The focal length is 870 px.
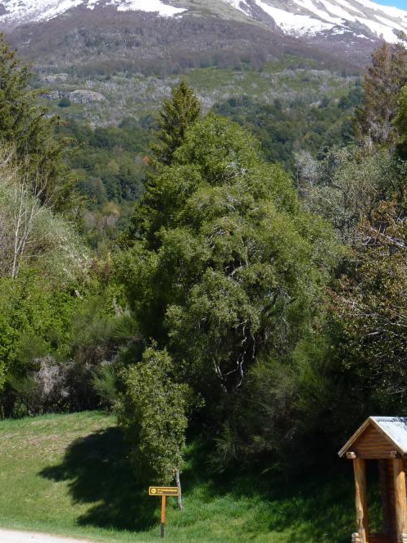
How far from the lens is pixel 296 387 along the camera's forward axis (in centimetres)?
2439

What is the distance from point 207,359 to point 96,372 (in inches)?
421

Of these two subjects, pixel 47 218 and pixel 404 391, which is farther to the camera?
pixel 47 218

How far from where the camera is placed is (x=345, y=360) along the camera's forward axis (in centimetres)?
2164

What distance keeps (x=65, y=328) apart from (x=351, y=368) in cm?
1969

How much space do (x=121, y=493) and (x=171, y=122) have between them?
106 feet

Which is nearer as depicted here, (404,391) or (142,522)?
(404,391)

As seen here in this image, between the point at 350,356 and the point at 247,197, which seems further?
the point at 247,197

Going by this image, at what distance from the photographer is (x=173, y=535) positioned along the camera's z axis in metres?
23.8

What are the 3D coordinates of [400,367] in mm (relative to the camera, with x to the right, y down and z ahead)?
(4636, 2257, 20466)

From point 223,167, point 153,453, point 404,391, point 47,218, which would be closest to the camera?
point 404,391

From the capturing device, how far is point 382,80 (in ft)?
207

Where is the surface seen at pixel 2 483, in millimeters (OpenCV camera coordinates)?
(-6660, 7015, 29565)

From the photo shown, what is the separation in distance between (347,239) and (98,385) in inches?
501

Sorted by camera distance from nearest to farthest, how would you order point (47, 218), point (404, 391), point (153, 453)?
point (404, 391)
point (153, 453)
point (47, 218)

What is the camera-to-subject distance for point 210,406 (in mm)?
28354

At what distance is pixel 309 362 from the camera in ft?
79.0

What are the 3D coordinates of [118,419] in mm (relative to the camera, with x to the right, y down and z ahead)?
(-2542, 4409, 26397)

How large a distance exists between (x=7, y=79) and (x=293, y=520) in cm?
4406

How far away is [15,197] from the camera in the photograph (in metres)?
47.9

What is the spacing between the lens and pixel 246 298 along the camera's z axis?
86.1 feet

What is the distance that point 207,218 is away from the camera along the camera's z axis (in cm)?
2767

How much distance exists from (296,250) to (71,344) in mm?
14011
